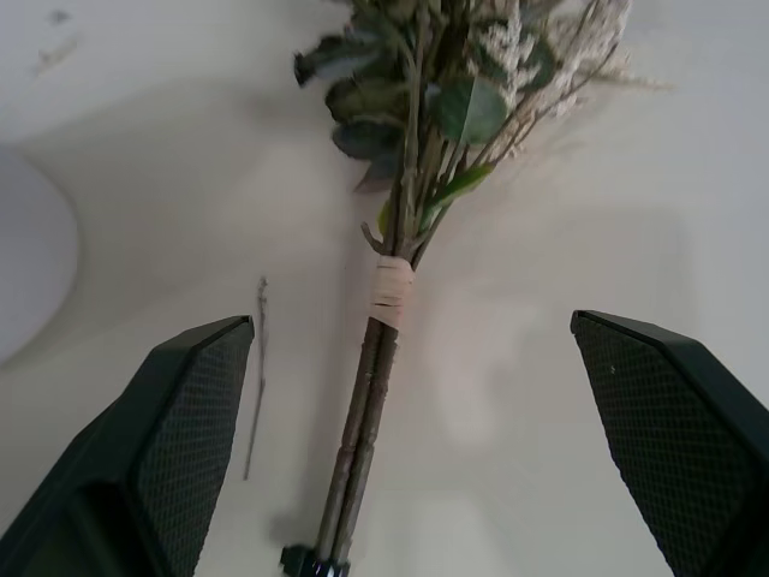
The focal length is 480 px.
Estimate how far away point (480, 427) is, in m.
0.17
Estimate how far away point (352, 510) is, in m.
0.15
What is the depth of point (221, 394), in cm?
8.4
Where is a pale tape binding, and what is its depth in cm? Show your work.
Location: (393, 277)
Edges: (381, 321), (400, 257)
Apparent size = sqrt((400 - 381)^2 + (321 - 257)^2) = 67 px
Actual size: about 2.3 cm
Distance from the camera = focal length * actual size / apparent size = 480 * 2.3 / 67 = 16.5 cm
